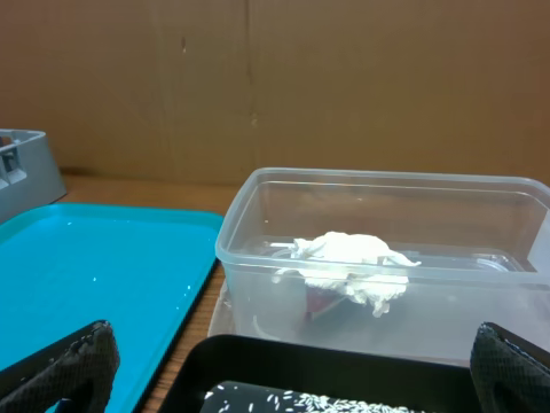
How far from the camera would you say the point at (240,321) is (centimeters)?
30.4 cm
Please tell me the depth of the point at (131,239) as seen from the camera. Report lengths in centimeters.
49.3 cm
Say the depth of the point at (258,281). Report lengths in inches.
11.0 in
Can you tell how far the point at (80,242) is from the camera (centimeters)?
48.7 cm
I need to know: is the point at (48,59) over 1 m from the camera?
No
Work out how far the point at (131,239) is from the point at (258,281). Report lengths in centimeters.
27.6 cm
